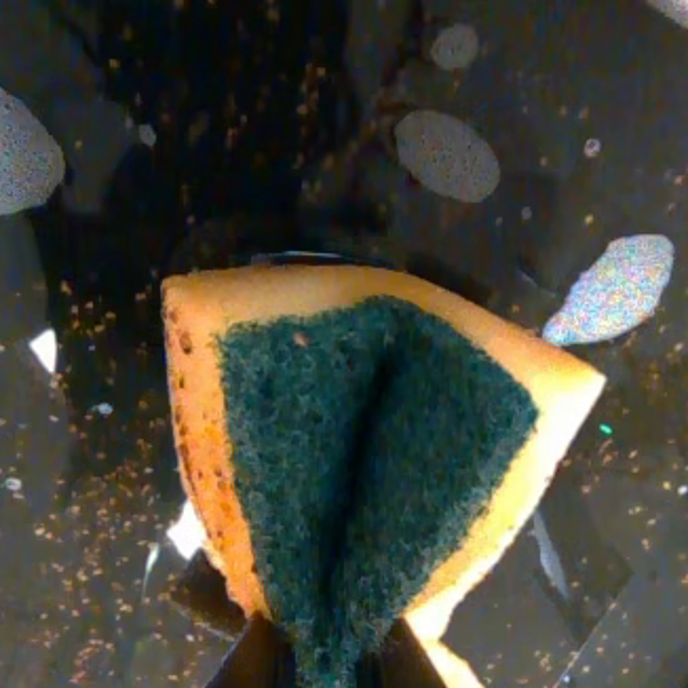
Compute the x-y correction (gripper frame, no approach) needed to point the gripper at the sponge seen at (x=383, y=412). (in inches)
right by 0.3 in / up by 1.2 in

